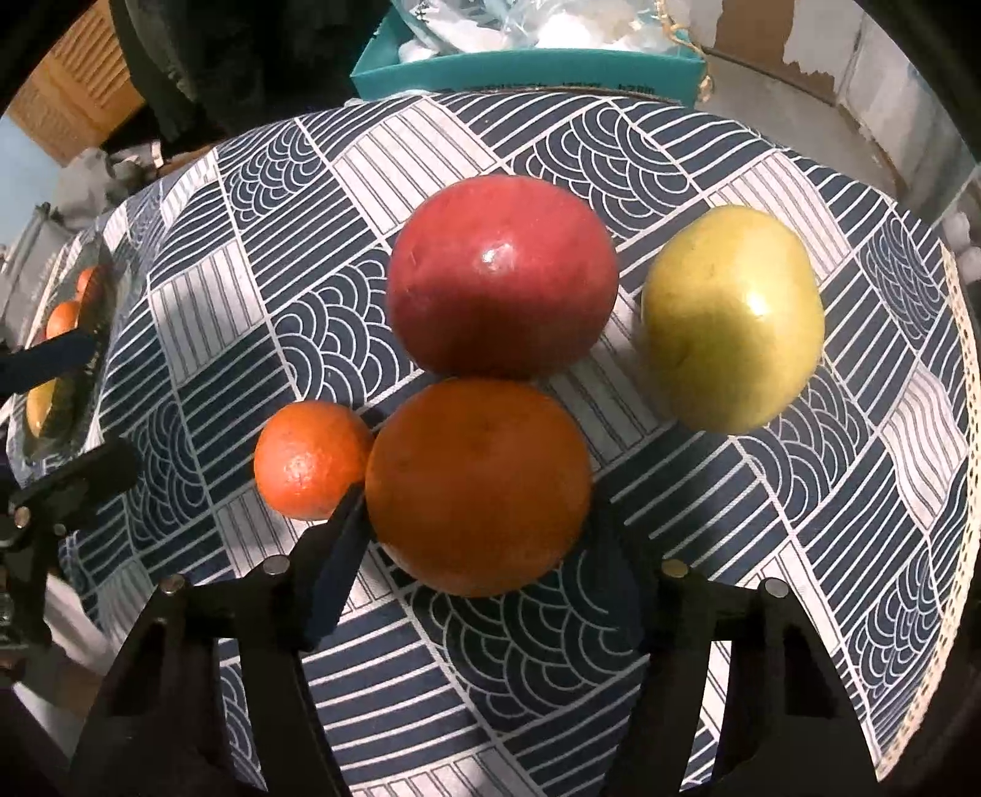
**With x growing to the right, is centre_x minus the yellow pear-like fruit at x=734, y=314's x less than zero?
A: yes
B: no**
A

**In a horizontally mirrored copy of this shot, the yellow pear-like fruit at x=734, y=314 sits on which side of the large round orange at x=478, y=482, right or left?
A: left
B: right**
A

